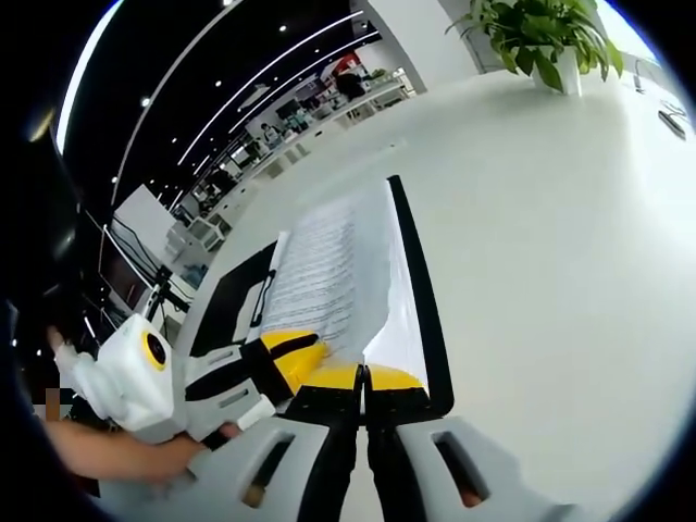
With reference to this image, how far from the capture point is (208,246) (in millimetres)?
2848

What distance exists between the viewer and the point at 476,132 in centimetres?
30.4

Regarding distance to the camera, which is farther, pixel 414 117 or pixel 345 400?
pixel 414 117

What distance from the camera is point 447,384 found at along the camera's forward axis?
0.396 feet

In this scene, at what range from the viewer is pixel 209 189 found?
407.4 cm

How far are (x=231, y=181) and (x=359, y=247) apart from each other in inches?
192.90

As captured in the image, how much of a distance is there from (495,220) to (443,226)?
53mm

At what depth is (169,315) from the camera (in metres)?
1.488

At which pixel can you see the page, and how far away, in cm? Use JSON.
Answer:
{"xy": [327, 273], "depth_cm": 24.9}

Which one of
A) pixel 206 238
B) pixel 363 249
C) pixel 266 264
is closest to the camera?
pixel 363 249

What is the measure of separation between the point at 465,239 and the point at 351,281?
11.3cm

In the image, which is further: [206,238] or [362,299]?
[206,238]

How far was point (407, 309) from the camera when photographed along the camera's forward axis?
166mm

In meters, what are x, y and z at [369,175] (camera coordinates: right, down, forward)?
(0.022, -0.164, 0.394)

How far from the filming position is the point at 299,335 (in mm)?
191

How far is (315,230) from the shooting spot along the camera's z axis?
13.13 inches

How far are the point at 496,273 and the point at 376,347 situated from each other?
0.104m

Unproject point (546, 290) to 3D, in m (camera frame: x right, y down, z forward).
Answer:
(0.130, 0.017, 0.117)
